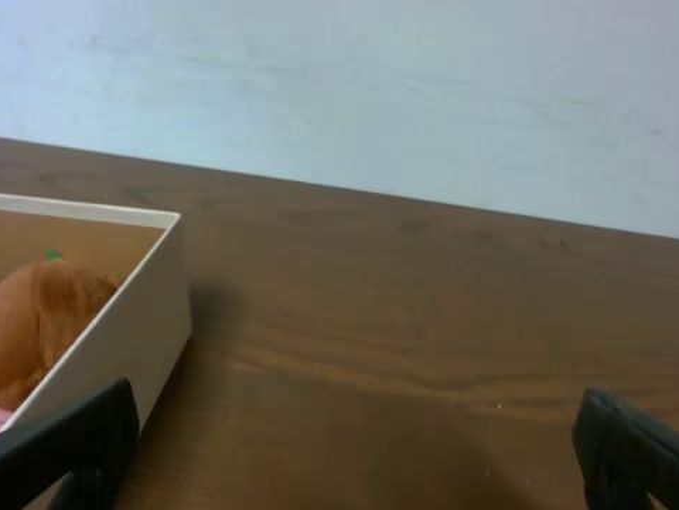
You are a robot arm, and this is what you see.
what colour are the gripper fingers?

black

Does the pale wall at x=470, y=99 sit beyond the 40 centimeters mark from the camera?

yes

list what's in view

An open white box with a fuzzy brown-orange item inside, a wooden surface, a pale wall and two dark gripper fingers.

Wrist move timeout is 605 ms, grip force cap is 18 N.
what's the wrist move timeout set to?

The wrist move timeout is 605 ms.

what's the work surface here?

brown wood-grain tabletop

